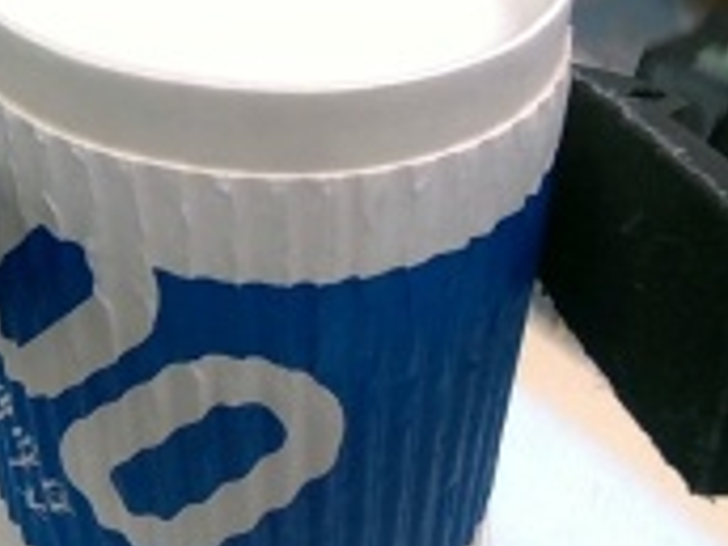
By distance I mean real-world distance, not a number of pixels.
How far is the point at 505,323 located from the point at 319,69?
3.7cm

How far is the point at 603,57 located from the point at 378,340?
2.377 m

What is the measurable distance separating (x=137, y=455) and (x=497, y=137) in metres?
0.043

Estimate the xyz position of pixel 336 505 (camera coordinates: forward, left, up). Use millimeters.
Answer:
(89, 3, -21)

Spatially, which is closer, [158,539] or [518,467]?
[158,539]

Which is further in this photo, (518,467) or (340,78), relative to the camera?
(518,467)

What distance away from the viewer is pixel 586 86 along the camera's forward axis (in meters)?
0.101

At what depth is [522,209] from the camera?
0.089m

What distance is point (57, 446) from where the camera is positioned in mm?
88

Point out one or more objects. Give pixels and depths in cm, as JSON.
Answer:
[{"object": "cup", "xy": [256, 311], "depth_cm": 7.7}]

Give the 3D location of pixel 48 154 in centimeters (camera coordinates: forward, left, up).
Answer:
(7.3, 2.6, 1.0)

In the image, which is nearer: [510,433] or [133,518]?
[133,518]

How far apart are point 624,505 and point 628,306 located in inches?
17.80

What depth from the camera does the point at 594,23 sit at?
2.470 meters

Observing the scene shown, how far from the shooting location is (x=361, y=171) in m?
0.073

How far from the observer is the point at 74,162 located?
0.072m

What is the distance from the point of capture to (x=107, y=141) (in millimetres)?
71

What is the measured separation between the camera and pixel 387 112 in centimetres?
7.1
